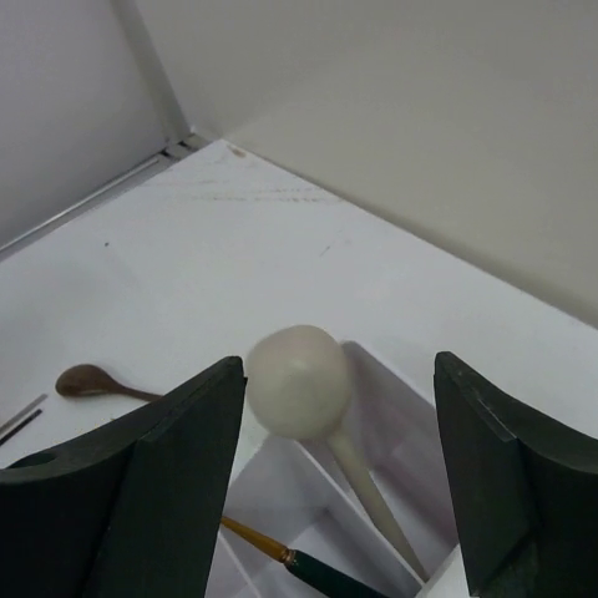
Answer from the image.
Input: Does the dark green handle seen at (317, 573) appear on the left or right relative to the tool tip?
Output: left
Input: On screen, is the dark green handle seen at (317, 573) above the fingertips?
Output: no
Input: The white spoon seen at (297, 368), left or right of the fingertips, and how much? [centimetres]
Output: left by 1.8 centimetres
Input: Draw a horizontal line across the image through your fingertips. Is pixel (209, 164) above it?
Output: yes
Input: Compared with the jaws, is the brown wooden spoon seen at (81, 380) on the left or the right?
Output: left
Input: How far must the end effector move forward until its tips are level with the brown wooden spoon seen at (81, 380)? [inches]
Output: 5.0 inches
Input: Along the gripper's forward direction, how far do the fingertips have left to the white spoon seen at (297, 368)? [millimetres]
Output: 26 millimetres
